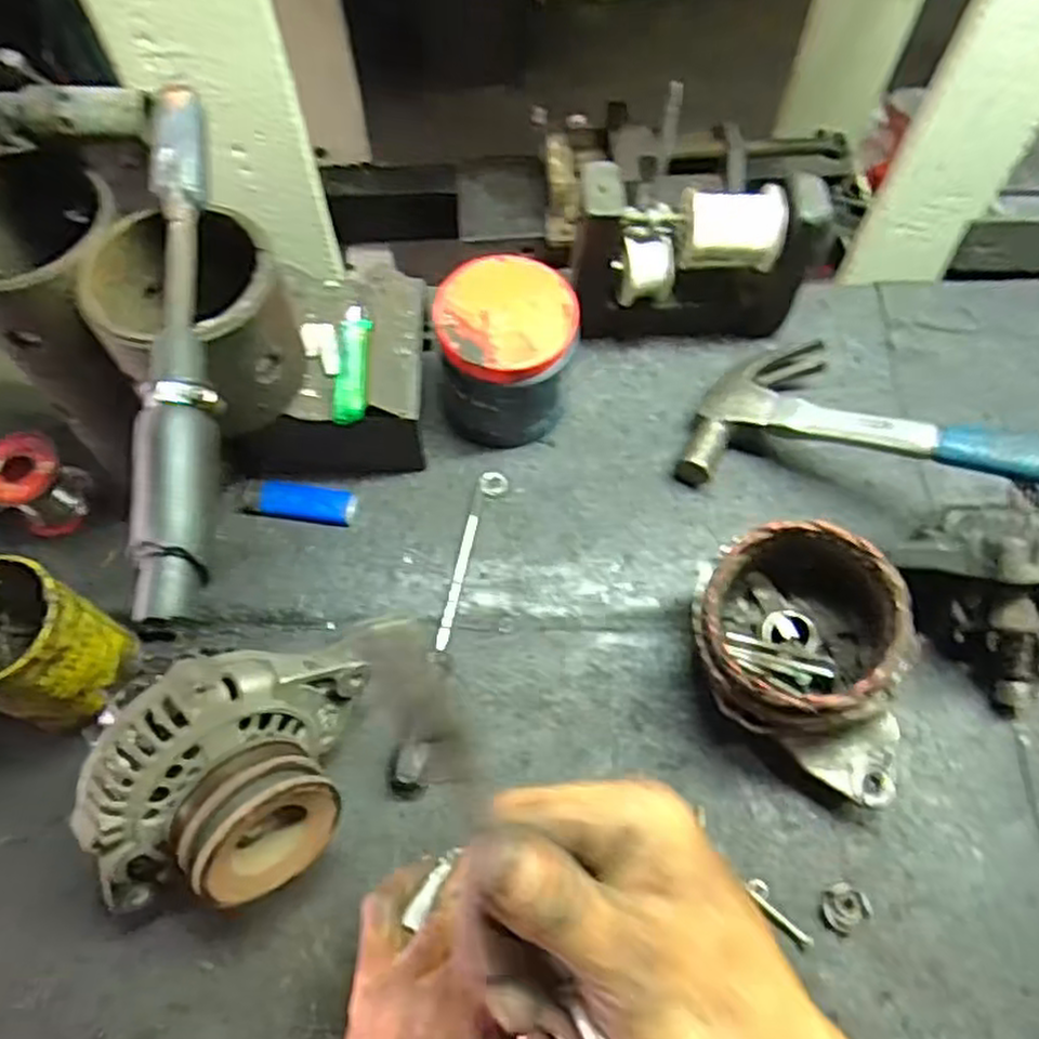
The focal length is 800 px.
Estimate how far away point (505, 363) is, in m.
0.515
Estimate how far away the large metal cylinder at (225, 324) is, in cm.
39.8
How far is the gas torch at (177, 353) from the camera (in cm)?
34.0
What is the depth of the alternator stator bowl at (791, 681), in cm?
46.7
